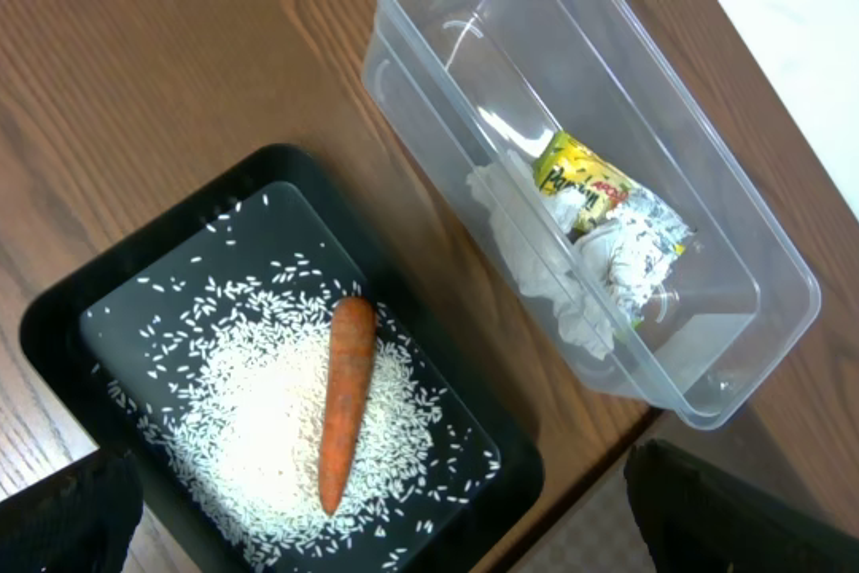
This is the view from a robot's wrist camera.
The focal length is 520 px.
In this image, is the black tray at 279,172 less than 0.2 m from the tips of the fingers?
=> No
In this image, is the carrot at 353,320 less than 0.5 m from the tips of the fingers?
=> Yes
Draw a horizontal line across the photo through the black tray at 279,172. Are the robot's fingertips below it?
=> Yes
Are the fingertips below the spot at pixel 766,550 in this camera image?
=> No
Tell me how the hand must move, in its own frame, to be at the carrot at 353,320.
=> Left 0.015 m, down 0.083 m, forward 0.201 m
